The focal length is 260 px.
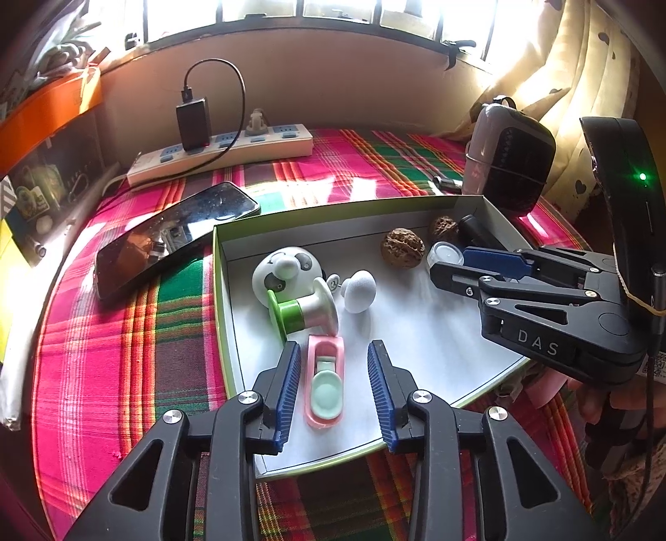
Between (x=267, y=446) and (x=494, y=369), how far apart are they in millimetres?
148

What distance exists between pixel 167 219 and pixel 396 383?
0.222 m

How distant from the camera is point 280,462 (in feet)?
0.331

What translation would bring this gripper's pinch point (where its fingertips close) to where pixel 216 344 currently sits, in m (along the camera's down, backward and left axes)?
(0.002, -0.008, 0.069)

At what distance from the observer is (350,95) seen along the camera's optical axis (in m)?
0.380

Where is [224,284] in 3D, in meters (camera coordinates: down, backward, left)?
(0.001, -0.144, 0.065)

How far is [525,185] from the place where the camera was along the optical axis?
0.217 m

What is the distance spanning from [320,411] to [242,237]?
12.0cm

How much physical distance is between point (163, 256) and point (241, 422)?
6.11 inches

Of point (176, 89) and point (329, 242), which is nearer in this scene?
point (329, 242)

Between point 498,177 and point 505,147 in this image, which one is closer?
point 505,147

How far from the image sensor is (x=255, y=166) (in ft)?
0.907

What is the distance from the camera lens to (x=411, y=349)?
14.7 centimetres

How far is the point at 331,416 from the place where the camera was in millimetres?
99

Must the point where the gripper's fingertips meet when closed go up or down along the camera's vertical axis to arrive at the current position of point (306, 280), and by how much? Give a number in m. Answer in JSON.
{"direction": "up", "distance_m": 0.036}

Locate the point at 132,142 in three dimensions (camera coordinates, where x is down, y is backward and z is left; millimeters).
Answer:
(-265, -316, 376)

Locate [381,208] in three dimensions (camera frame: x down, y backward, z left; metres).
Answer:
(-0.056, -0.185, -0.037)

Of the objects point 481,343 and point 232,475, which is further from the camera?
point 481,343

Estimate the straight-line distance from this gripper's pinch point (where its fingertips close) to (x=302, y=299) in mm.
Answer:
30

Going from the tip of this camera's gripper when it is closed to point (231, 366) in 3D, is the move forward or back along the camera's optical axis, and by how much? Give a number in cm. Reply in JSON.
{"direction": "back", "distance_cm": 2.3}

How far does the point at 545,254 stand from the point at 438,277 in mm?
83

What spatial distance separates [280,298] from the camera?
143 millimetres

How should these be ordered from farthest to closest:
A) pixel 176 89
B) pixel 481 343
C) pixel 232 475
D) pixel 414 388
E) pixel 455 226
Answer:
pixel 176 89, pixel 455 226, pixel 481 343, pixel 414 388, pixel 232 475

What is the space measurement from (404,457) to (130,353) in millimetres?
176

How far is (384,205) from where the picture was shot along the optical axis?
184 millimetres

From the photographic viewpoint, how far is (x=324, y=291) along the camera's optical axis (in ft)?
0.417

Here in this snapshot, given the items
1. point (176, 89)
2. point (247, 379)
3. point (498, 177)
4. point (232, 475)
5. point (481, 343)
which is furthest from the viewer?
point (176, 89)
